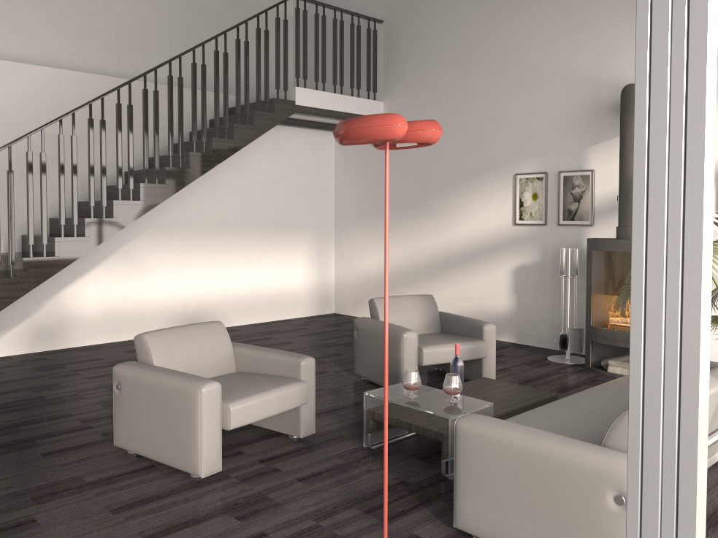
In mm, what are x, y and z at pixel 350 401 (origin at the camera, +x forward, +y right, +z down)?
(5056, -63, 1027)

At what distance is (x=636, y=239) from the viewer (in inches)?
57.4

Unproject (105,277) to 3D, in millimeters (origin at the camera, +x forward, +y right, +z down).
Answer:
(7284, -2855, 89)

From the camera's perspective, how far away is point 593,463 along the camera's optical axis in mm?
2454

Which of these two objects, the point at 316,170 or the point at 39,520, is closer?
the point at 39,520

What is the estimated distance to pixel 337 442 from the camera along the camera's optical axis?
13.6 feet

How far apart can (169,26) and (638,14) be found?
836 cm

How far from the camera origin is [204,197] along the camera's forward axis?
8.08m

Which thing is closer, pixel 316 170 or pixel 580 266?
pixel 580 266

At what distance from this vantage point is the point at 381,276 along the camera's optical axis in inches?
351

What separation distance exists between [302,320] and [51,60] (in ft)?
14.9

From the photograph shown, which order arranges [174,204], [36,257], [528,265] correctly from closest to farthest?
[36,257], [528,265], [174,204]

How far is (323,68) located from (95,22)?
2.93 metres

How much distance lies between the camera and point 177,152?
756 centimetres

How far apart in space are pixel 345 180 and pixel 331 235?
84 cm

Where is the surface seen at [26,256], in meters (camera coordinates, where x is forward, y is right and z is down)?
(5.92, -3.05, -0.11)

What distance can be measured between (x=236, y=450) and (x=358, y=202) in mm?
5616

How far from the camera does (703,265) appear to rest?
4.48ft

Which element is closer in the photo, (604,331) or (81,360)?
(604,331)

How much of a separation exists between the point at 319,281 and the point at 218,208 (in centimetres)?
199

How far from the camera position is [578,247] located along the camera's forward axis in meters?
6.79

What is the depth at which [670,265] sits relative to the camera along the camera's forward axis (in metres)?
1.41

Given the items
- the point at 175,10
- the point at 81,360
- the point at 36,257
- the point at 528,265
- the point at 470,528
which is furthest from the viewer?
the point at 175,10
